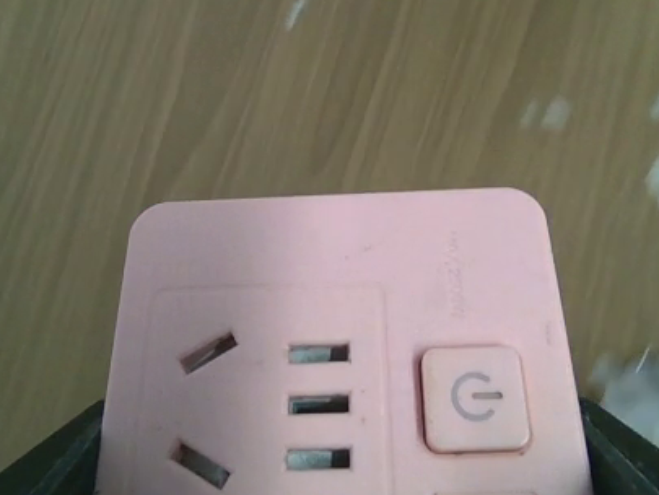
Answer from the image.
Prompt: Put a dot at the midpoint of the power button located at (x=472, y=389) and the socket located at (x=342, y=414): is the power button located at (x=472, y=389) to the dot's right or left?
Response: right

Prompt: If the picture were rotated 270 degrees clockwise, would the socket appear above or below the power button located at (x=472, y=389)?
Response: below

